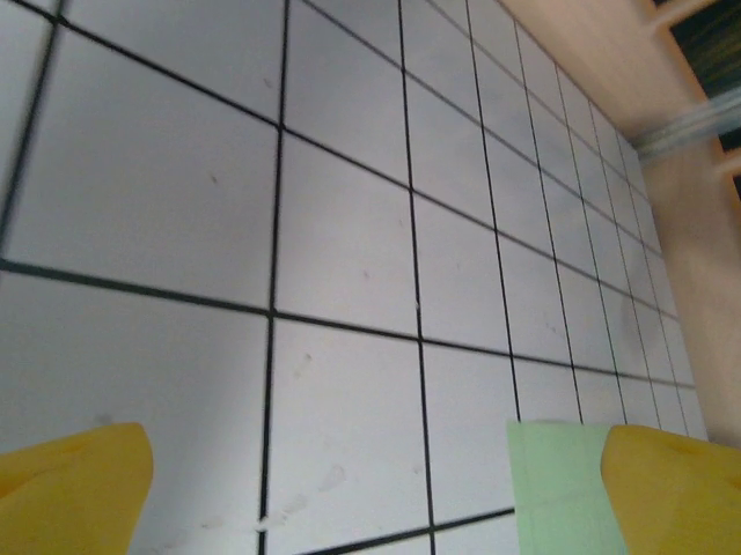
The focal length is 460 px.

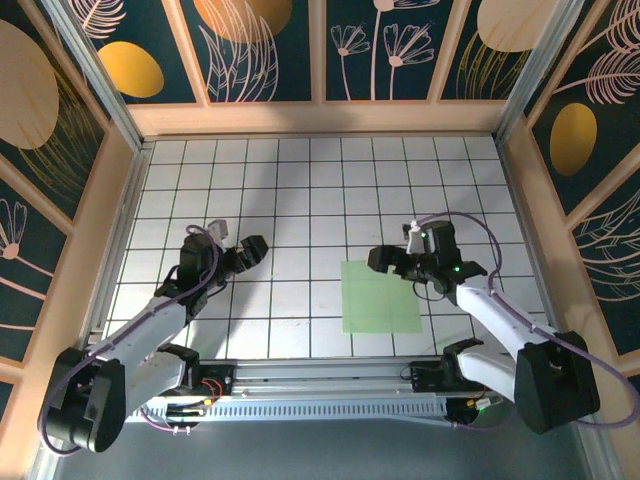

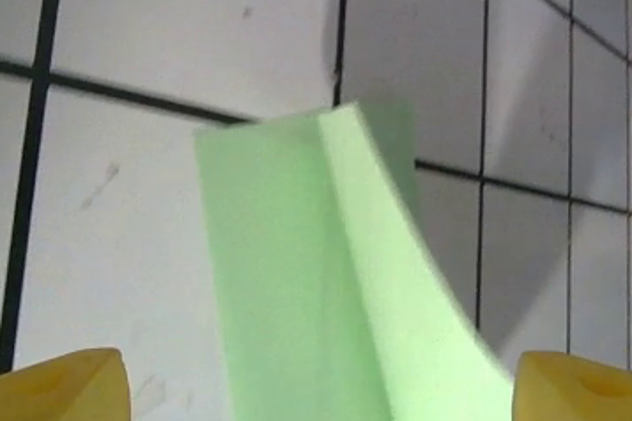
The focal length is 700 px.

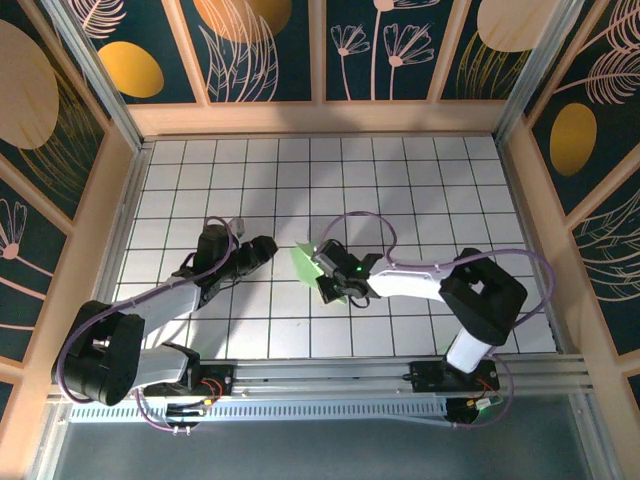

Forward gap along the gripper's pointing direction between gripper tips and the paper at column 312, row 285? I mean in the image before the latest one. 9.9 cm
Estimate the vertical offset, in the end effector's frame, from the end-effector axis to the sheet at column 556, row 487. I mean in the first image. 20.9 cm down
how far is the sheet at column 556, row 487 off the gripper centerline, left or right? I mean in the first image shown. 13.4 cm to the right
